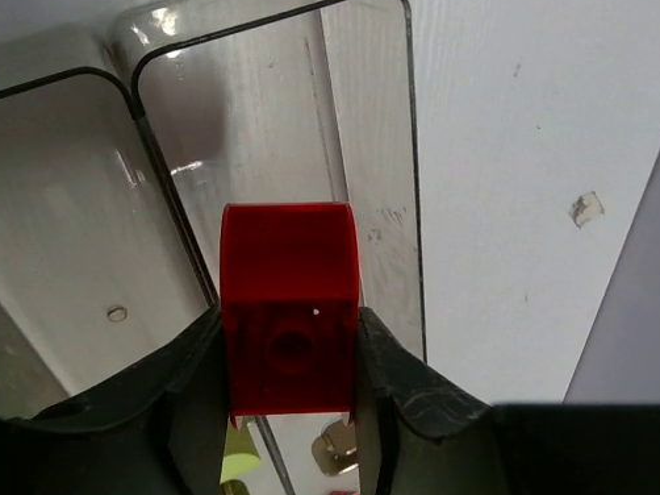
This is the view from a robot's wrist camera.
Q: What's the depth of the surface at (226, 66) in this frame?
A: About 0.188 meters.
Q: What's the depth of the surface at (182, 99) in this frame?
A: About 0.187 meters.
Q: What's the depth of the surface at (310, 227) in this frame?
A: About 0.128 meters.
Q: What's the depth of the surface at (314, 46) in this frame?
A: About 0.198 meters.
